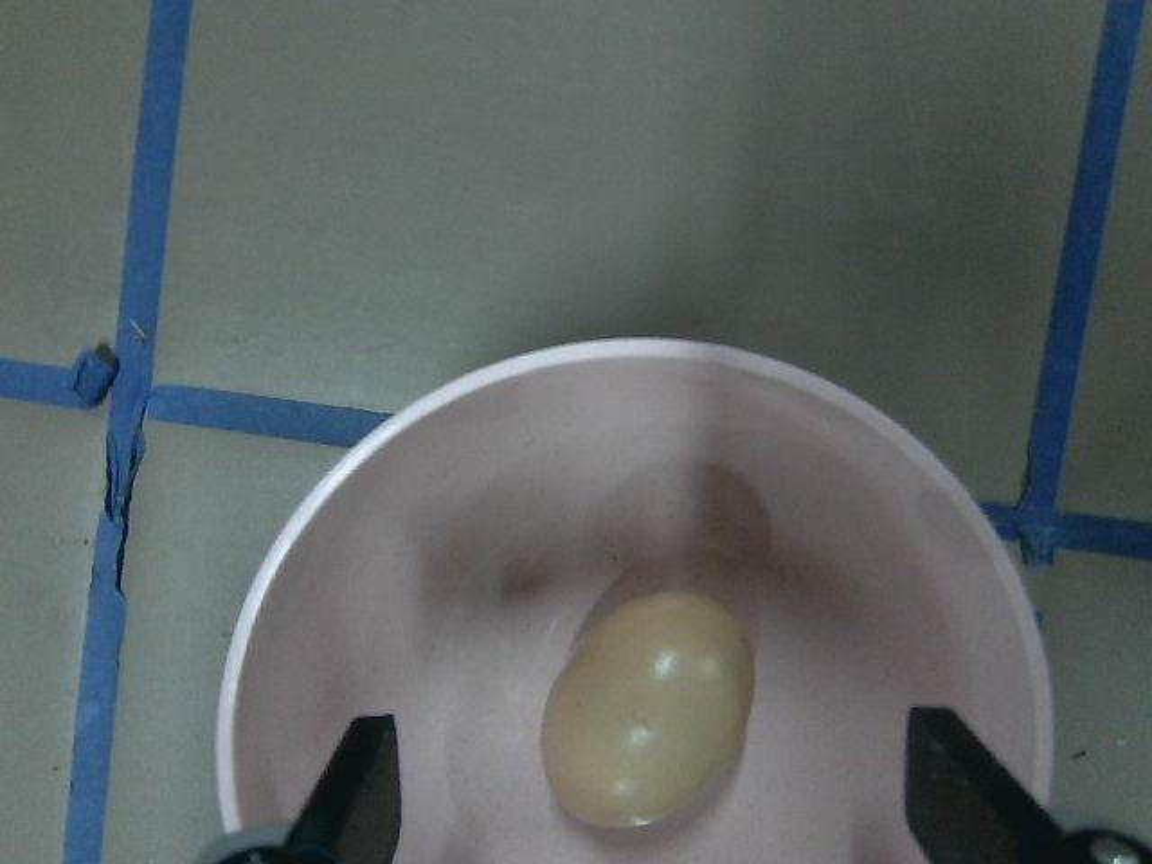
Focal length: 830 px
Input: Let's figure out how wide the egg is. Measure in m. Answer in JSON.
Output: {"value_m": 0.041}
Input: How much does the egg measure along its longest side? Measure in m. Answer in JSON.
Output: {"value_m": 0.058}
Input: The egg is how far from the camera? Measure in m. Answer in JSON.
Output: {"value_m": 0.178}
